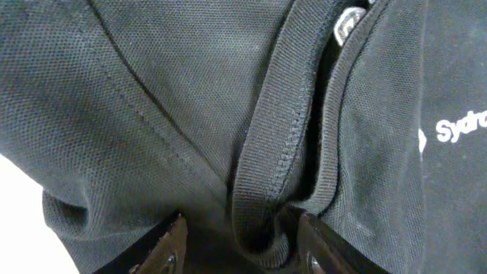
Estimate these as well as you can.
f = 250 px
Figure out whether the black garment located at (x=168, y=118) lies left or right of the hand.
Left, judging by the image.
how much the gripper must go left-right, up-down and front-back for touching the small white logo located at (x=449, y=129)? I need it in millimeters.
That's 114 mm to the right, 18 mm up and 53 mm forward.
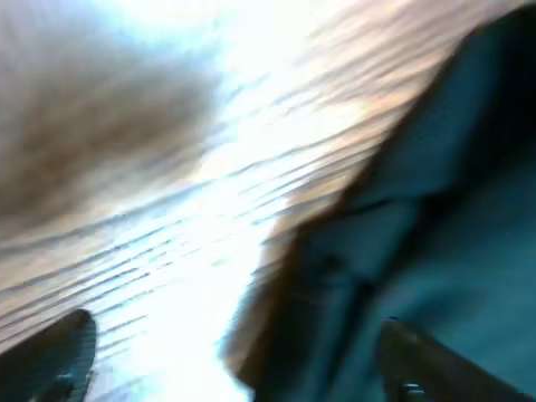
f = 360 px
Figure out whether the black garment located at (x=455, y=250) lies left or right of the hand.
Right, judging by the image.
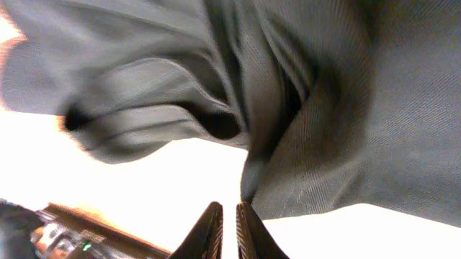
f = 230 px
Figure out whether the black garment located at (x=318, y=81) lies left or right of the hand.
Right, judging by the image.
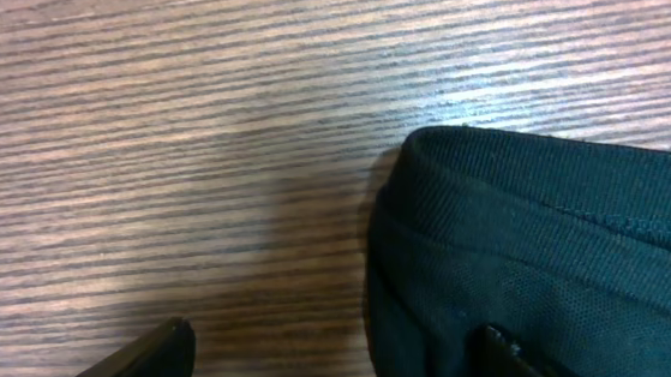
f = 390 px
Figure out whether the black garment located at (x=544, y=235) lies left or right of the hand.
Right, judging by the image.
